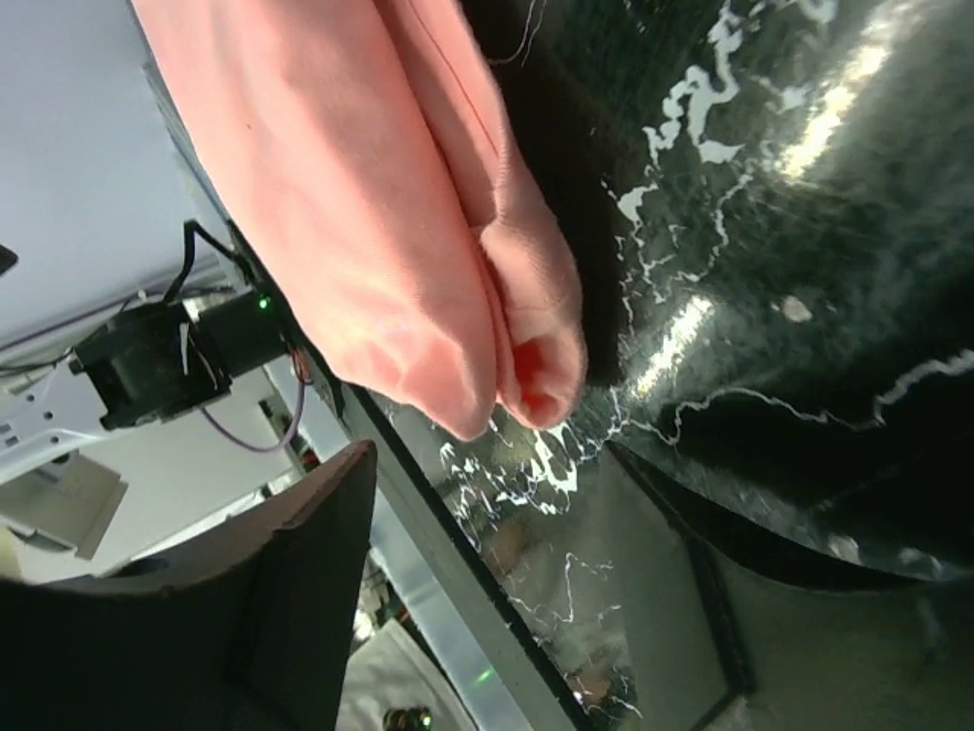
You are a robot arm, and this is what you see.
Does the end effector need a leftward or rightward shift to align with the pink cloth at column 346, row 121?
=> Left
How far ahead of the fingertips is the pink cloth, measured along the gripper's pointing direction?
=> Approx. 53 mm
